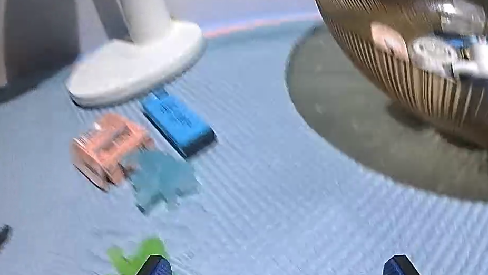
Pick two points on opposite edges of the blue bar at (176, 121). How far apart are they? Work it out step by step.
True span ≈ 2.7 cm
Edges: (162, 135), (190, 109)
Span in pixels = √((190 - 162)² + (135 - 109)²) = 38 px
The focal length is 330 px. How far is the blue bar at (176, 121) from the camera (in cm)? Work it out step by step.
Distance from the camera = focal length × true span / span in pixels = 330 × 2.7 / 38 = 23.4 cm
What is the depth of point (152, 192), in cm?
18.2
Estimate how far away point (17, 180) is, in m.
0.223
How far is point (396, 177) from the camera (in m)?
0.176
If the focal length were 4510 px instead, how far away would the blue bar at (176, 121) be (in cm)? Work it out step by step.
Distance from the camera = focal length × true span / span in pixels = 4510 × 2.7 / 38 = 320.4 cm
